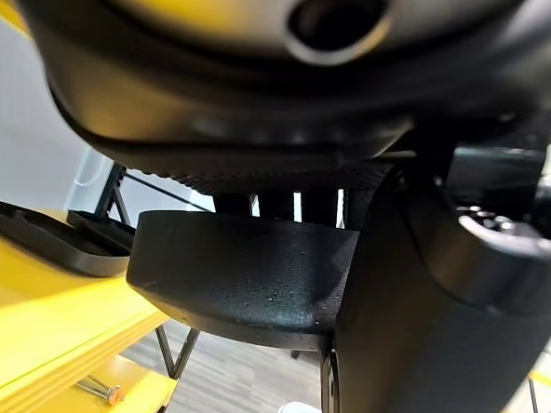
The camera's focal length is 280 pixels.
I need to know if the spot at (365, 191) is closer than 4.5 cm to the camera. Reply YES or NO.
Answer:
NO
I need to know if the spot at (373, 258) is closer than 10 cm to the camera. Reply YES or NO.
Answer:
YES
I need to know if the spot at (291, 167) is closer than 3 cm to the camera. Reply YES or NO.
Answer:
NO
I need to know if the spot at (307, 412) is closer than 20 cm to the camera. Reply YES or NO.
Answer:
NO
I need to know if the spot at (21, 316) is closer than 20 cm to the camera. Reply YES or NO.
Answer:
NO
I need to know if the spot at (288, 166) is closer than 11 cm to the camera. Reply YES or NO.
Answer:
YES
